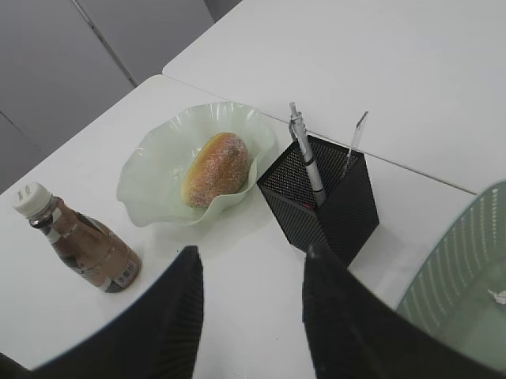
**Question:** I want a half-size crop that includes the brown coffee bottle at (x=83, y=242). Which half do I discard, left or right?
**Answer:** right

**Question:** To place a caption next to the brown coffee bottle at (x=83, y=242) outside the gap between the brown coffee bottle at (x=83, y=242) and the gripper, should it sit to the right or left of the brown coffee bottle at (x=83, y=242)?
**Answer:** left

